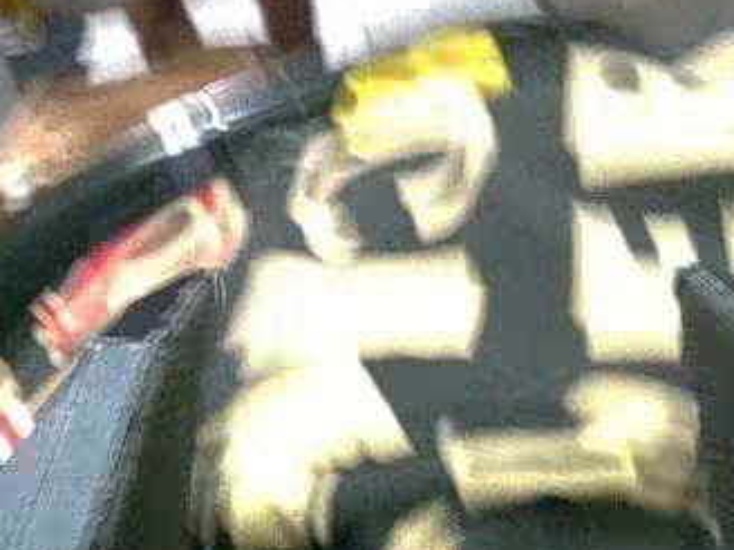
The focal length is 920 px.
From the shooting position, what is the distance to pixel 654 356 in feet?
0.435

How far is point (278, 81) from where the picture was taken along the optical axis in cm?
38.4

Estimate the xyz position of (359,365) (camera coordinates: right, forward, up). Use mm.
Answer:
(-1, 143, -14)

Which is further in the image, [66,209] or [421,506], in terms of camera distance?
[66,209]

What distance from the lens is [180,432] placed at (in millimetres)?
94

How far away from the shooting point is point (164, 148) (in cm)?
36.1

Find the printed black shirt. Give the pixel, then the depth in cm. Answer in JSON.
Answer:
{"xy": [502, 325], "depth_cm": 14.3}

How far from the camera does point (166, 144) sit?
14.27 inches

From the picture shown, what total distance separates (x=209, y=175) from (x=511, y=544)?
0.259 meters

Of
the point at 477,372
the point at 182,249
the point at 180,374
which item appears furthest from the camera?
the point at 182,249

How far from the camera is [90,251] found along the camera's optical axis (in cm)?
34.8

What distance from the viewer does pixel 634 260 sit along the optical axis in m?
0.148

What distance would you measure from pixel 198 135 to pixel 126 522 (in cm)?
30.2

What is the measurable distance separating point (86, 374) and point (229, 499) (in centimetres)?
5.4

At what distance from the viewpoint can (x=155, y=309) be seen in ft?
0.320

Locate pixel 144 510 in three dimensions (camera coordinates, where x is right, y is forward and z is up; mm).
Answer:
(-19, 81, -20)

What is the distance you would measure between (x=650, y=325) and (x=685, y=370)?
0.051ft

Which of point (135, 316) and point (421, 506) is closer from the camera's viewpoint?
point (135, 316)
